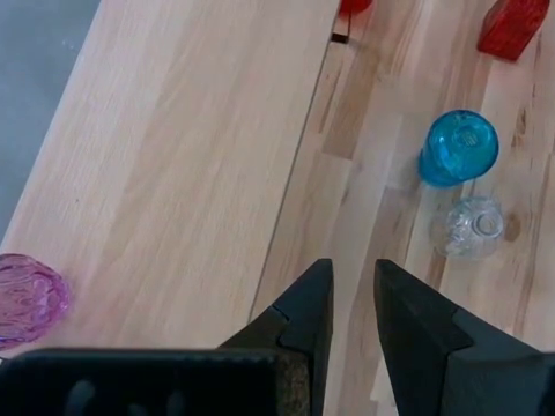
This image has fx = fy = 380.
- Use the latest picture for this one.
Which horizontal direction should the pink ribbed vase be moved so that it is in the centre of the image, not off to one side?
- Right.
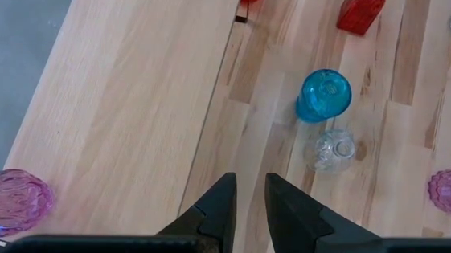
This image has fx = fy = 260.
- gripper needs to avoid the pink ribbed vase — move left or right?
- Right.
